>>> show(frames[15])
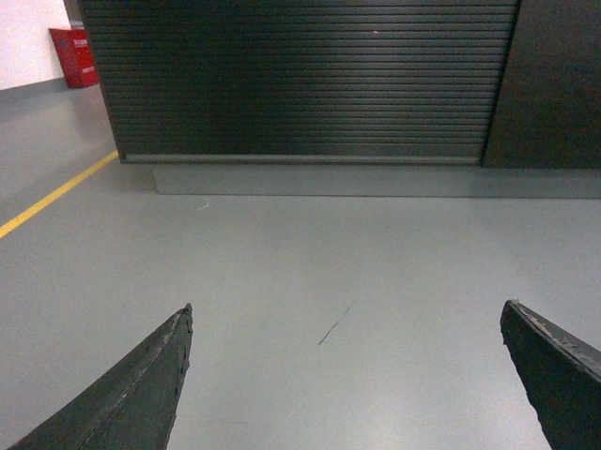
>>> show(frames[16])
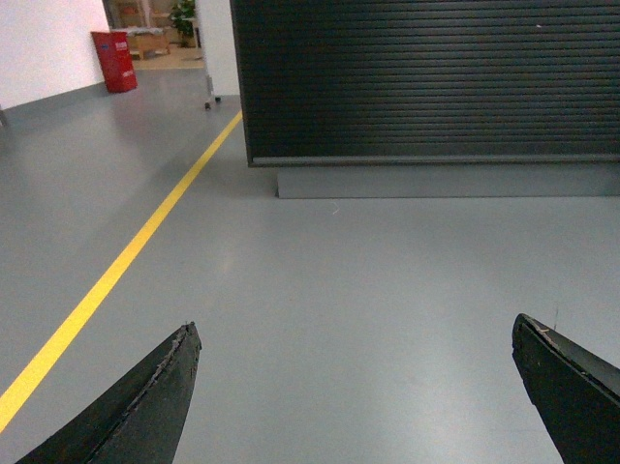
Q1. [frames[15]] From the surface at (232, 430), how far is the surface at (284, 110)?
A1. They're about 37.6 in apart.

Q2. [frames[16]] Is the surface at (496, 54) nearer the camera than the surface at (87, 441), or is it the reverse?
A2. The surface at (87, 441).

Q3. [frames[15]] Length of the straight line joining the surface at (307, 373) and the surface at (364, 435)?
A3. ~6.6 in

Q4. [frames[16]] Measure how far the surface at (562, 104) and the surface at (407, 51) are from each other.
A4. The distance is about 21.2 in.

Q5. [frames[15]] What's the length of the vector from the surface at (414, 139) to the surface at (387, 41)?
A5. Around 12.7 in, point to point.

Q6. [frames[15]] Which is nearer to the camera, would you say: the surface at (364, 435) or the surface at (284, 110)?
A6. The surface at (364, 435).

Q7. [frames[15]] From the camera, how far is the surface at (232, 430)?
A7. Looks like 26.6 in.

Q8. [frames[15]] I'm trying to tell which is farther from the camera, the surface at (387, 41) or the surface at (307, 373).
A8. The surface at (387, 41).

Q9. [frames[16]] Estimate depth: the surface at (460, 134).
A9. 50.7 in or so.

